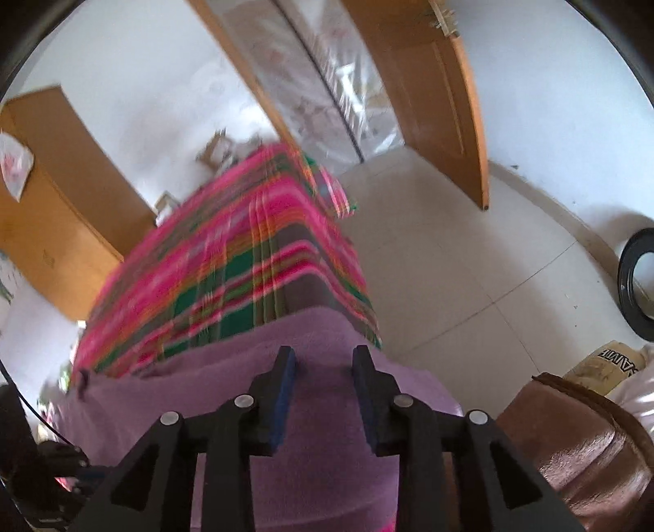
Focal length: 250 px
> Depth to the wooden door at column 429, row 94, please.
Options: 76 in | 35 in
35 in
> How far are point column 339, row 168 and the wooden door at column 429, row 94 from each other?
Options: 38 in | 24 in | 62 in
38 in
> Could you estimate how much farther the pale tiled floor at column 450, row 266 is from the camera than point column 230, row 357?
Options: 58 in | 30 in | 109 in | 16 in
30 in
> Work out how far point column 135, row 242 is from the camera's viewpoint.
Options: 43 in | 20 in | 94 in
43 in
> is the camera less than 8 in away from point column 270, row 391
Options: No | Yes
Yes
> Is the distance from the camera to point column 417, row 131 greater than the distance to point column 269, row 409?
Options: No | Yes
Yes
